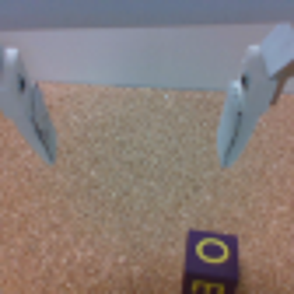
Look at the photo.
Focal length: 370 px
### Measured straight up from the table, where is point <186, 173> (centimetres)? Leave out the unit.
0.0

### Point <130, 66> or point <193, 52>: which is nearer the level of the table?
point <130, 66>

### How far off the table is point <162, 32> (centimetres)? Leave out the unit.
6.9

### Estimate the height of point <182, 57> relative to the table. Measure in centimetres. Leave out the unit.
3.9

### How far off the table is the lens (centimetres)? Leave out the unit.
25.1

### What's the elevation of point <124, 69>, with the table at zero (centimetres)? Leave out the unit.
2.1

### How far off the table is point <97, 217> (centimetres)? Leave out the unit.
0.0

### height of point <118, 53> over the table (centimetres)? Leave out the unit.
4.1

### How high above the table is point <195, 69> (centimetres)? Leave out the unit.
2.6

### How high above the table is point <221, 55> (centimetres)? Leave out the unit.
4.5

